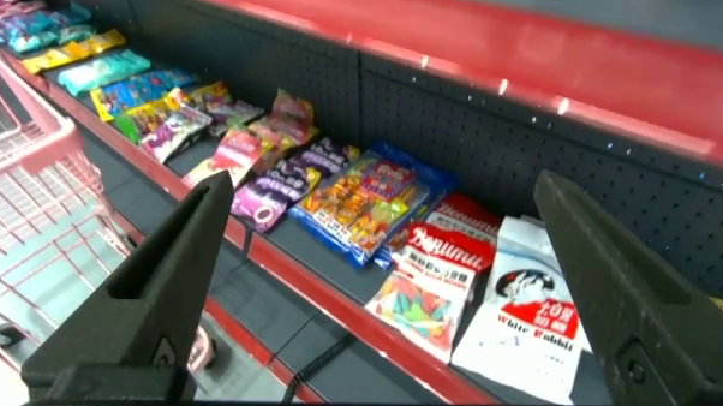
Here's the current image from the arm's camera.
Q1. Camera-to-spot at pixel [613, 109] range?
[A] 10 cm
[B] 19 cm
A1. B

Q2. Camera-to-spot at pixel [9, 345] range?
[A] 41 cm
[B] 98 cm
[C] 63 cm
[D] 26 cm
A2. B

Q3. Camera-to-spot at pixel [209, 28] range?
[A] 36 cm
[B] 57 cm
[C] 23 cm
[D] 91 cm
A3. D

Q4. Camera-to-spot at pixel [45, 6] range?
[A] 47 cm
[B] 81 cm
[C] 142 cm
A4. C

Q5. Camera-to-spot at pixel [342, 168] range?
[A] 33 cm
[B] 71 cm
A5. B

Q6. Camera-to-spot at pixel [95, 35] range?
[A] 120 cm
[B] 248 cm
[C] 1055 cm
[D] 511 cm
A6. A

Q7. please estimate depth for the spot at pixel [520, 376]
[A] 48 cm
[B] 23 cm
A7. A

